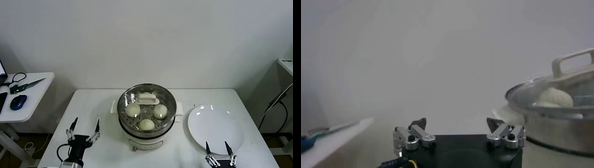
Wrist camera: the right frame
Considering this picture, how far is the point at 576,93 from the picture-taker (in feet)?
1.26

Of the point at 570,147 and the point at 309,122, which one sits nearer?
the point at 570,147

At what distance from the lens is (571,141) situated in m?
0.21

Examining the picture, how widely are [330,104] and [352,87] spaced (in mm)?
120

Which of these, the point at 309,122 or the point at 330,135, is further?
the point at 309,122

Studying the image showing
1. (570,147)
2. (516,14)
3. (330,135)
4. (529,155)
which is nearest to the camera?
(570,147)

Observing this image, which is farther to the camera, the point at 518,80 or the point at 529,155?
the point at 518,80

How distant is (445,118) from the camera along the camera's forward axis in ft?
2.09

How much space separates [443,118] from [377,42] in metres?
0.41

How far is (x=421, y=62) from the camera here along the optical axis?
613 mm

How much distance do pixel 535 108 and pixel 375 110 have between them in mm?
599

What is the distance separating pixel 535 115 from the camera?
0.811ft

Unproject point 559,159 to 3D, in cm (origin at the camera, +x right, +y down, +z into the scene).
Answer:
(17.4, 11.7, 23.6)

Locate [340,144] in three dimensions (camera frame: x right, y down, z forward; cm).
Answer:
(-27.6, 15.0, 37.7)

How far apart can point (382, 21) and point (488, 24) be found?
0.43 metres

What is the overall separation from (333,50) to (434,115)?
0.49 metres

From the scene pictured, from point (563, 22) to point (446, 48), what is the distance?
47.6cm

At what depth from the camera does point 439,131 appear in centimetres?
64.3

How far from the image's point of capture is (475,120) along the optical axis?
0.64m

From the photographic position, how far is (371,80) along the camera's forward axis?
24.43 inches

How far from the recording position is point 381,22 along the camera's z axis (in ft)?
1.97

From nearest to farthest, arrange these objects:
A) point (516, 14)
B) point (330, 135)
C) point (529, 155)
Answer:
point (529, 155), point (330, 135), point (516, 14)

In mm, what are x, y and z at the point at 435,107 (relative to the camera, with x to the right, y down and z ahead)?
(-55, 95, 632)
